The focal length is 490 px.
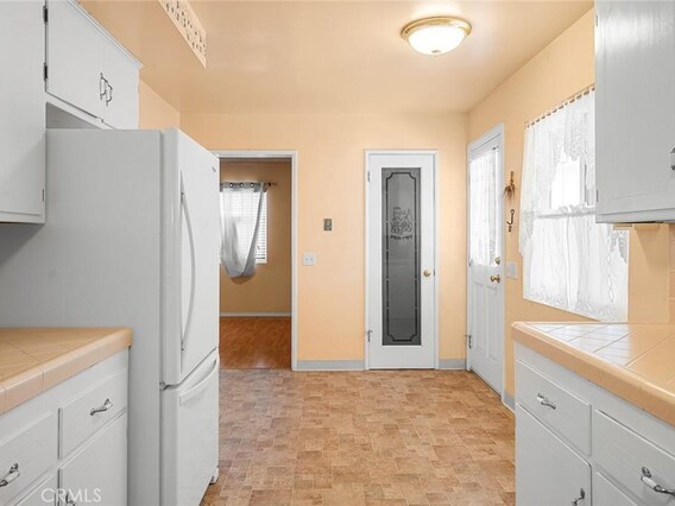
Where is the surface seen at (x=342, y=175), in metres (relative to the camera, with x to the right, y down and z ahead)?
(0.05, -0.77, 4.78)

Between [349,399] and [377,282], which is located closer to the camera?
[349,399]

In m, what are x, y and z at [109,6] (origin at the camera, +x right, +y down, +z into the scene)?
(-1.10, -1.19, 2.34)

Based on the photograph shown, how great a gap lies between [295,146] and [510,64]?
2133mm

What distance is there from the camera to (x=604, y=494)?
130cm

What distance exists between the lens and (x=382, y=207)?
4.82 metres

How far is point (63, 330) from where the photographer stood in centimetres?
183

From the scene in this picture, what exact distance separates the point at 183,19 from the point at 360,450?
2649mm

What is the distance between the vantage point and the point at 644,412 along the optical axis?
1.14m

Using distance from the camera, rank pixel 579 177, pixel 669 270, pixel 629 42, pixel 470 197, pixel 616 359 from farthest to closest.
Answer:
pixel 470 197 > pixel 579 177 > pixel 669 270 > pixel 629 42 > pixel 616 359

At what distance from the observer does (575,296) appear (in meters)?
2.76

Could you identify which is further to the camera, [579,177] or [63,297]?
[579,177]

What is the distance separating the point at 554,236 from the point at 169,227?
229 centimetres

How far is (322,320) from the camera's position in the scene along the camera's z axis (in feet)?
15.8

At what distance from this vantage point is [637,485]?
1153 mm

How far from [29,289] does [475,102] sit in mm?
3848

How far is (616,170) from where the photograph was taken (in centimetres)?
177

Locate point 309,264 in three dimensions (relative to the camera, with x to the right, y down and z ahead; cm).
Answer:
(-28, 11, 480)

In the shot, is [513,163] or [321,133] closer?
[513,163]

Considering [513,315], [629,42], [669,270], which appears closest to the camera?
[629,42]

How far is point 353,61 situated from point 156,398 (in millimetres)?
2559

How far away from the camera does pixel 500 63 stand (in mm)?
3436

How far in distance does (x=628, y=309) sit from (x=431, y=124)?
2.97 m
